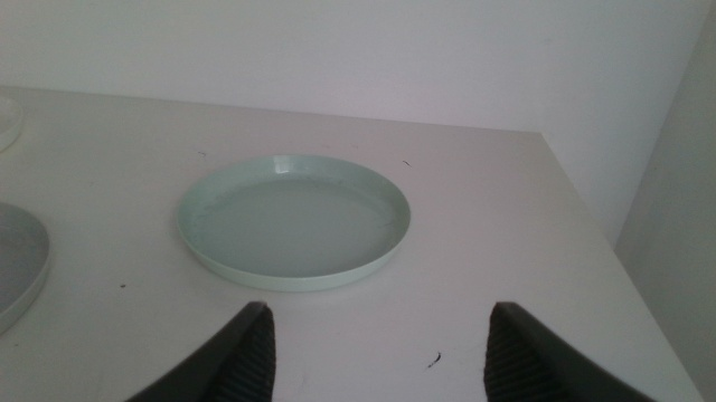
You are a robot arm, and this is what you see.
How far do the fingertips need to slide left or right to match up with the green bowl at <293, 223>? Looks like 0.059 m left.
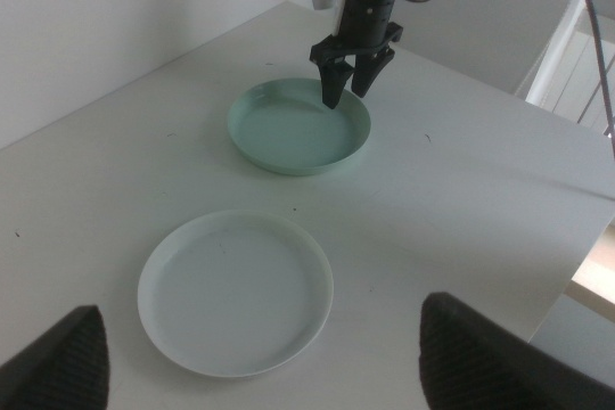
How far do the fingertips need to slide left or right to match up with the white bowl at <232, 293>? Looks like 0.022 m left.
